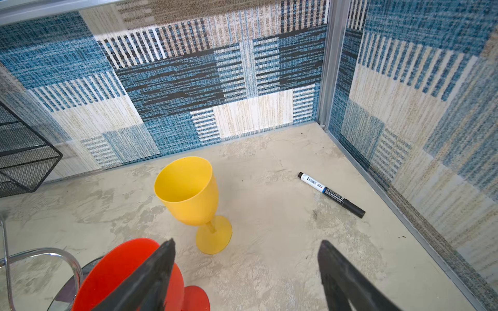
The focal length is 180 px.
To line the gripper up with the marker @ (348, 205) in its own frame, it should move 20.1 cm right and 15.2 cm down.
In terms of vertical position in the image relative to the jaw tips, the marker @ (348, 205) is further up.
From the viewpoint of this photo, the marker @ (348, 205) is 34.7 cm away.
